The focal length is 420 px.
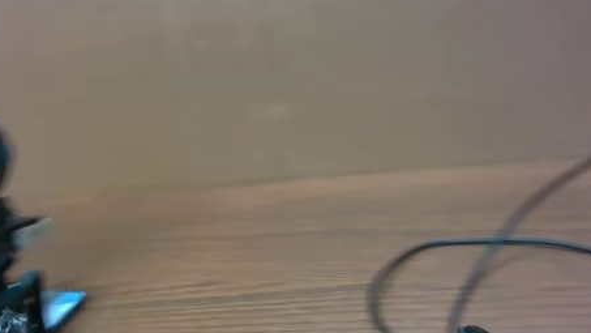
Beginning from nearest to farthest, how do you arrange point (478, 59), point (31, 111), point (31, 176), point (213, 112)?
point (478, 59) < point (213, 112) < point (31, 111) < point (31, 176)

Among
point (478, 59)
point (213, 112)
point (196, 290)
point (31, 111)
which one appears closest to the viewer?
point (196, 290)

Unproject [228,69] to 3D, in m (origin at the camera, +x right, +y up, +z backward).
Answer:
(-0.098, 0.140, -0.615)

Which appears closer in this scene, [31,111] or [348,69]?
[348,69]

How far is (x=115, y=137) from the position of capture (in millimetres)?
692

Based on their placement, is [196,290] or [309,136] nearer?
[196,290]

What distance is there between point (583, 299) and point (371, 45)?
36.6 centimetres

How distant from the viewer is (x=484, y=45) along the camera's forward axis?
0.55 m

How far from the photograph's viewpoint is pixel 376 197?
21.74 inches

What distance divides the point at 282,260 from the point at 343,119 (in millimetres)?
242

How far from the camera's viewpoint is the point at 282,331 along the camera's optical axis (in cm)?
35.6

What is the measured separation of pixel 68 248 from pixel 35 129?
283 mm

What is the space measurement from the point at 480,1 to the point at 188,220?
0.46 m

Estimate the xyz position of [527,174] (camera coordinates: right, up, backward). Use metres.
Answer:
(0.281, -0.011, -0.548)

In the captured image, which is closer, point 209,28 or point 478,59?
point 478,59

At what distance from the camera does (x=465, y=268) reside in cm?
40.0

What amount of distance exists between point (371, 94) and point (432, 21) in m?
0.11

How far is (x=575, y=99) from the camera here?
21.57 inches

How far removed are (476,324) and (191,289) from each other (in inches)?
10.49

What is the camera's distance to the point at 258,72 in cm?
60.9

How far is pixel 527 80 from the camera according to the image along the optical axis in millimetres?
550

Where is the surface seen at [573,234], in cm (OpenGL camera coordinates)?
(26.0, -6.5, -42.3)

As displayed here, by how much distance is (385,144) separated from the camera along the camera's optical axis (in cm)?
61.1
